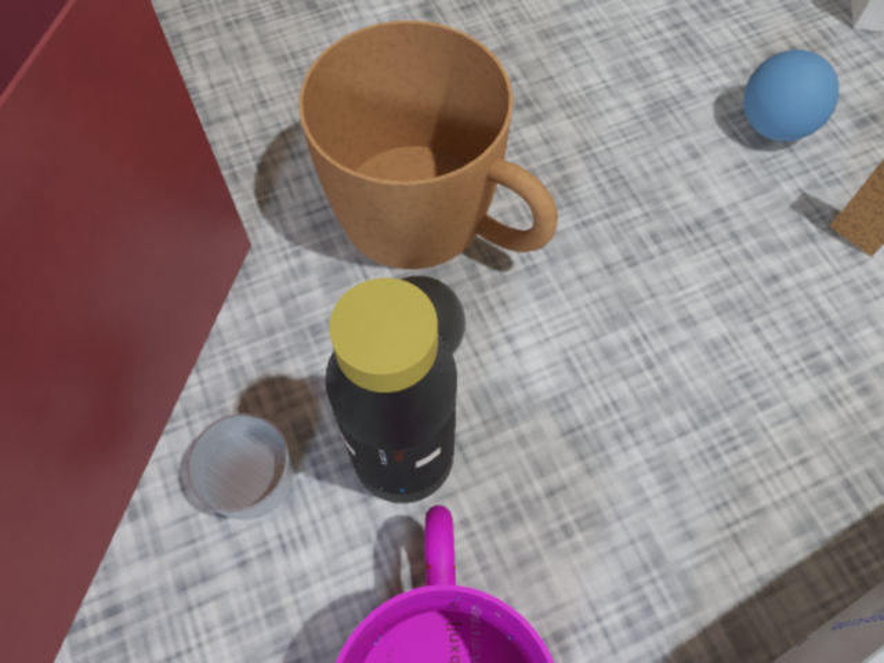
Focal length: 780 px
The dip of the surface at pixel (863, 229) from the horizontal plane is 90 degrees.
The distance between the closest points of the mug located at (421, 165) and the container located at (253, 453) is 3 inches.
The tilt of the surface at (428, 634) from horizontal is 0 degrees.
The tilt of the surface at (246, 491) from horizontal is 0 degrees.
